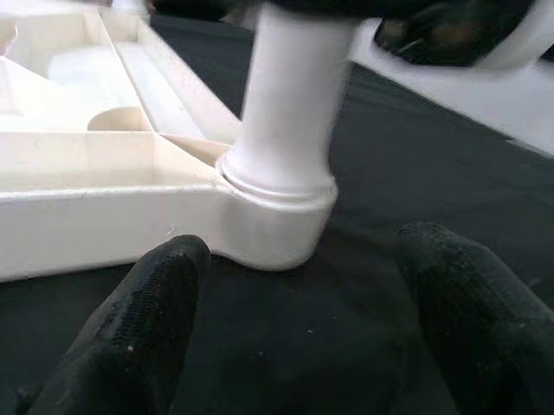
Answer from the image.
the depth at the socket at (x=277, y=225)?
5.9 inches

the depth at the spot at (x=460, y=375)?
2.7 inches

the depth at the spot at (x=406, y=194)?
10.7 inches

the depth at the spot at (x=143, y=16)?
18.2 inches

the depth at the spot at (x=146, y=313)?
2.5 inches

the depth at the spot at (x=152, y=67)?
14.2 inches

